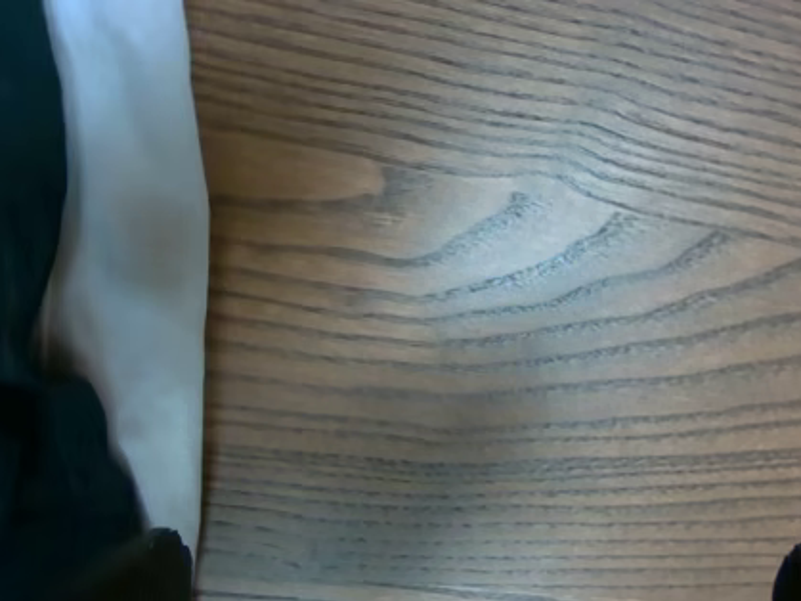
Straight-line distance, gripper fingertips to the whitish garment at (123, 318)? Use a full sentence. The whitish garment at (123, 318) lies roughly 10.3 cm from the fingertips.
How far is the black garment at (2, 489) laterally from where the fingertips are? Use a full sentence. The arm's lateral step to align the jaws with the black garment at (2, 489) is 10.4 cm to the left.
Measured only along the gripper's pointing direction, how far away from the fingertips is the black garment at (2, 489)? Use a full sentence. Moving straight along its axis, the tool tip reaches the level of the black garment at (2, 489) after 3.4 cm.
